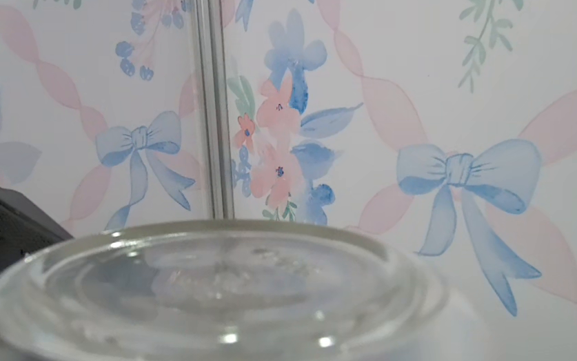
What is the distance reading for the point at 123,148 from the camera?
68.0 centimetres

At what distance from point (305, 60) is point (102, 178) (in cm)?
32.3

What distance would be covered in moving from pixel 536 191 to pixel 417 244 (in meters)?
0.134

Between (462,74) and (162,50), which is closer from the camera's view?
(462,74)

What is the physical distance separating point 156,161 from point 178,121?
6.8 centimetres

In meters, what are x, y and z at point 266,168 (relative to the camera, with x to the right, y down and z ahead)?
(-0.039, -0.013, 0.730)

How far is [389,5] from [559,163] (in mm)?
229

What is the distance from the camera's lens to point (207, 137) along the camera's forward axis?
77.6 cm

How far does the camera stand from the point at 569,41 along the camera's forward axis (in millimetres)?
421

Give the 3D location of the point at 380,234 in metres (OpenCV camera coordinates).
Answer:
(0.107, 0.065, 0.578)

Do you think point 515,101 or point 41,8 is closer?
point 515,101

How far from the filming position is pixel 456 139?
49.7 cm

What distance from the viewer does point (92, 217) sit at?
0.658m

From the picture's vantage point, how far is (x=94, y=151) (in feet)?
2.135

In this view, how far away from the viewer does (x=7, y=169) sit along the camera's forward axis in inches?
22.64

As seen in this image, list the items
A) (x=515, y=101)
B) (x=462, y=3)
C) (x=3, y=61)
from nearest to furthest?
(x=515, y=101) < (x=462, y=3) < (x=3, y=61)

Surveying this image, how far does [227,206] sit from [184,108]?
0.166 m

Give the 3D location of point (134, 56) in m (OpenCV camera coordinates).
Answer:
(-0.225, -0.160, 0.682)

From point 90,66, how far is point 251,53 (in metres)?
0.230

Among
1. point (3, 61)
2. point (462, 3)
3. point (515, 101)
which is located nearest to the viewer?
point (515, 101)

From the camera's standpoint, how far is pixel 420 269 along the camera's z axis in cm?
53.0

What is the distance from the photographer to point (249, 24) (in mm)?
717

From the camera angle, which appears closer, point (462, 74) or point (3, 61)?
point (462, 74)
